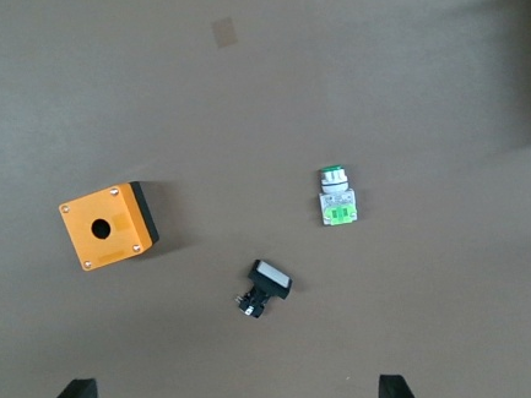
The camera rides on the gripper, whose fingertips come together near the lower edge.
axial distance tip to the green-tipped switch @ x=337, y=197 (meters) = 0.363
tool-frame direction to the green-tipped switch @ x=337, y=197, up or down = up
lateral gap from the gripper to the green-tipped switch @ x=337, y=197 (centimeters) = 8.3 to the right
